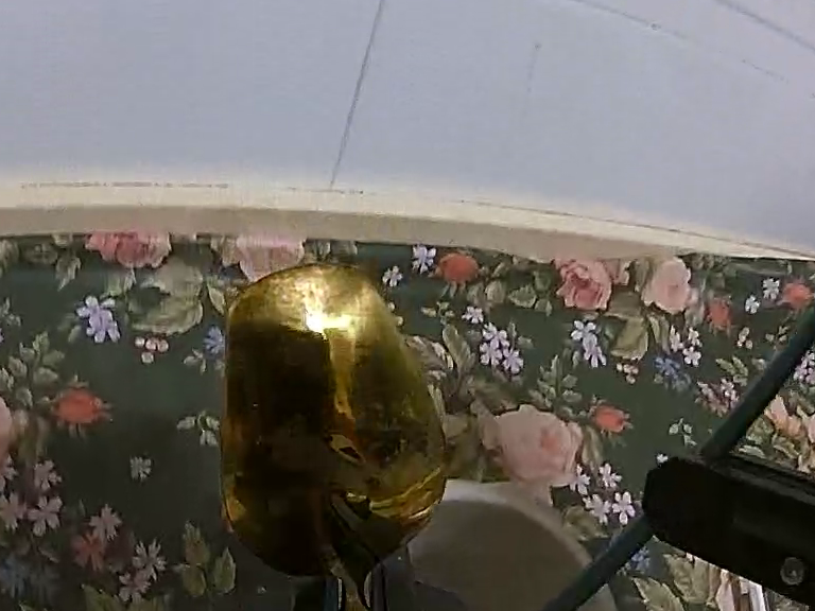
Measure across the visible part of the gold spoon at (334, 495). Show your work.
Real size ≈ 3.1 cm
Edge pixels: (222, 495), (441, 495)
Apparent size = 441 - 222 = 219 px
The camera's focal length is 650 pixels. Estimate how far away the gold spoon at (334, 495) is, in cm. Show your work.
Distance from the camera = focal length × real size / apparent size = 650 × 3.1 / 219 = 9.2 cm
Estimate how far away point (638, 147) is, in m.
0.333
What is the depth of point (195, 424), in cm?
27.5
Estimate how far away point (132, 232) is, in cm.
30.2
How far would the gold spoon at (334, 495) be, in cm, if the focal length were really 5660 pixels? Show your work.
Distance from the camera = focal length × real size / apparent size = 5660 × 3.1 / 219 = 80.1 cm
